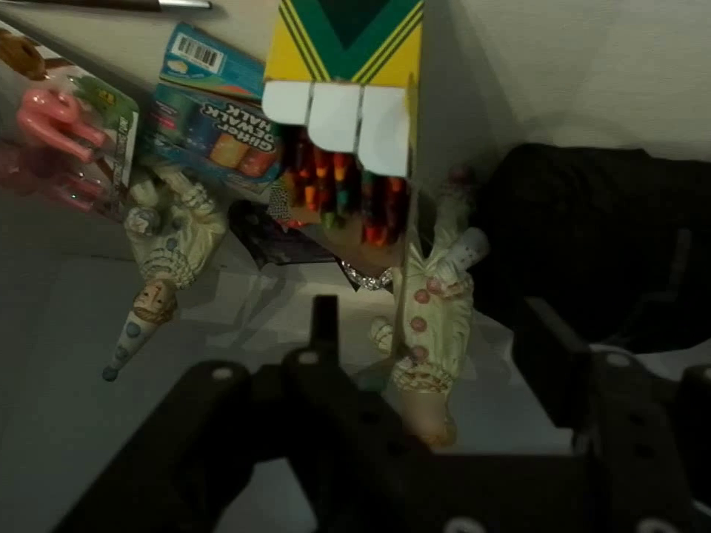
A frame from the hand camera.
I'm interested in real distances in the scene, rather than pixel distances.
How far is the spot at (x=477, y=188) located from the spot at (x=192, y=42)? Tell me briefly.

About 20.9cm, straight-line.

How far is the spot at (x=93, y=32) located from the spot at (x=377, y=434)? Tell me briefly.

About 29.3cm, straight-line.

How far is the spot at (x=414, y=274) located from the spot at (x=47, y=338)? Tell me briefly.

About 42.6cm, straight-line.

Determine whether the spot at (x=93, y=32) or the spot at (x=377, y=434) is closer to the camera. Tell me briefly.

Looks like the spot at (x=377, y=434).

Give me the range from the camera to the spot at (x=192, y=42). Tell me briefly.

Around 27.5cm.

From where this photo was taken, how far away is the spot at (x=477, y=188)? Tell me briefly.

About 38.4cm.

